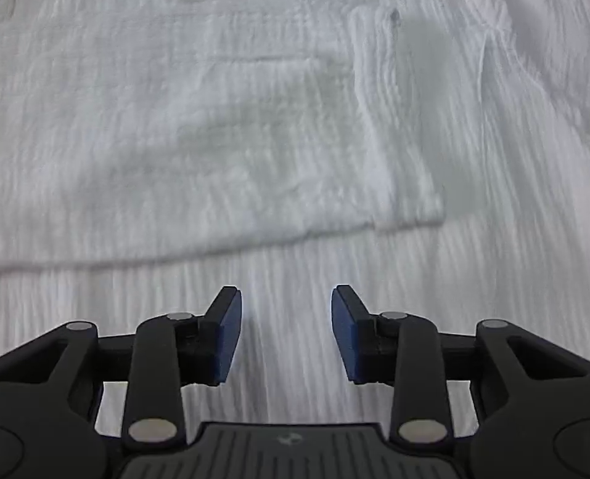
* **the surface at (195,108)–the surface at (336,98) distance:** 2.8 inches
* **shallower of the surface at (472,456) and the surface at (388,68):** The surface at (472,456)
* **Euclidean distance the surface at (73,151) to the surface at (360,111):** 5.8 inches
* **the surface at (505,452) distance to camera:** 2.2 inches
